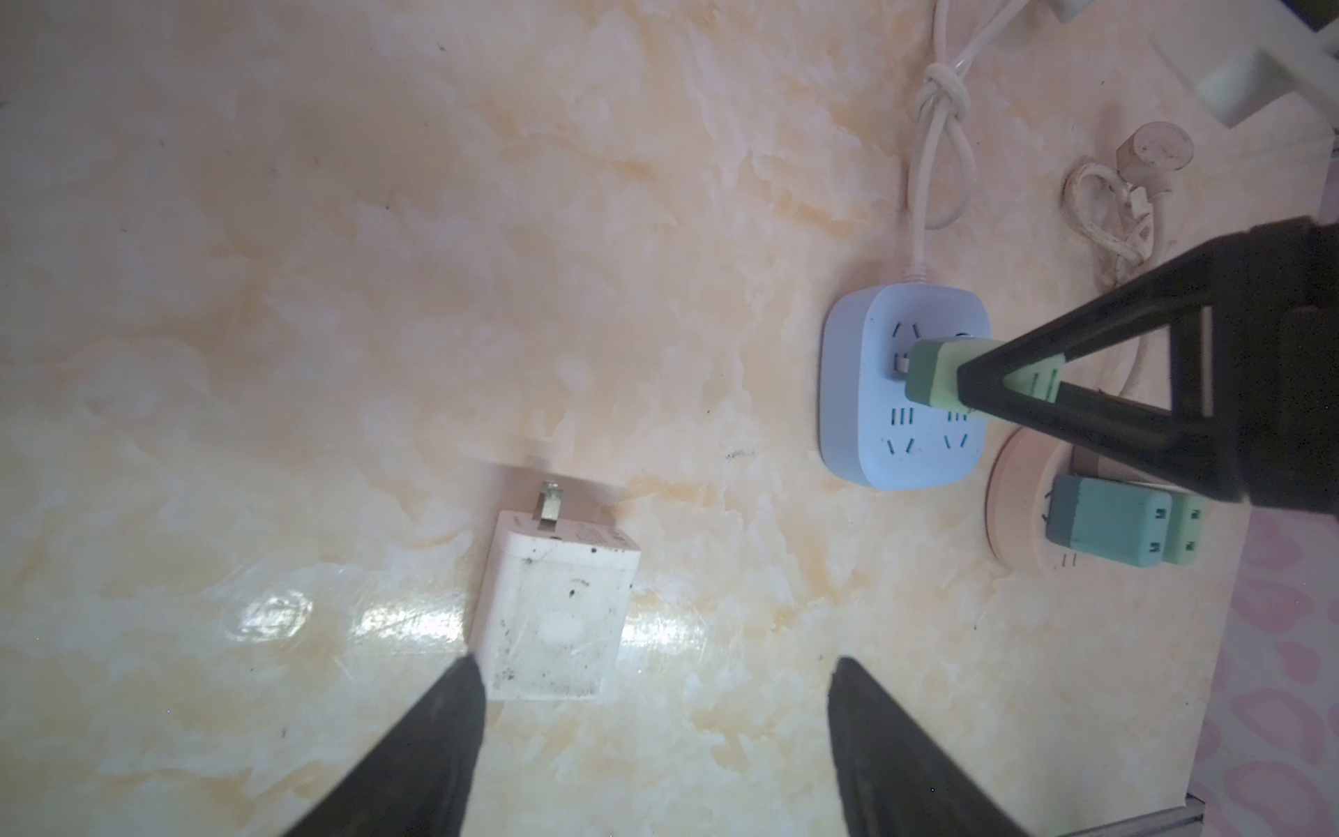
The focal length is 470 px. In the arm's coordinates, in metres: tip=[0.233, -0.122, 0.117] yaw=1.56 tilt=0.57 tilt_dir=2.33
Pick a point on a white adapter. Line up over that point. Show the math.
White adapter: pixel (546, 632)
Going straight down, the gripper lands at: (551, 552)
Gap right in the image: about -0.002 m
Gap up in the image: about -0.027 m
Image right, in the arm's axes = (cos(yaw), sin(yaw)) = (cos(1.56), sin(1.56)) = (0.011, 1.000)
Image up, in the arm's axes = (-sin(yaw), cos(yaw)) = (-1.000, 0.011)
Move = gap right * image right + gap up * image up = -0.002 * (0.011, 1.000) + (-0.027) * (-1.000, 0.011) = (0.027, -0.002) m
Goal = tip + move = (0.233, -0.122) + (0.027, -0.002) = (0.260, -0.124) m
Length of the move = sqrt(0.027^2 + (-0.002)^2) = 0.027 m
Lined up before the move (within 0.02 m)? 0.027 >= 0.02, so no
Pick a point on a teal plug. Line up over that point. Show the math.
Teal plug: pixel (1109, 518)
Going straight down, the gripper lands at: (551, 552)
Gap right in the image: about 0.315 m
Gap up in the image: about -0.018 m (measured in the arm's xy plane; from this camera angle, the point appears above the landing spot)
Image right, in the arm's axes = (cos(yaw), sin(yaw)) = (cos(1.56), sin(1.56)) = (0.011, 1.000)
Image up, in the arm's axes = (-sin(yaw), cos(yaw)) = (-1.000, 0.011)
Move = gap right * image right + gap up * image up = 0.315 * (0.011, 1.000) + (-0.018) * (-1.000, 0.011) = (0.021, 0.315) m
Goal = tip + move = (0.233, -0.122) + (0.021, 0.315) = (0.254, 0.193) m
Length of the move = sqrt(0.021^2 + 0.315^2) = 0.316 m
Lined up before the move (within 0.02 m)? 0.316 >= 0.02, so no
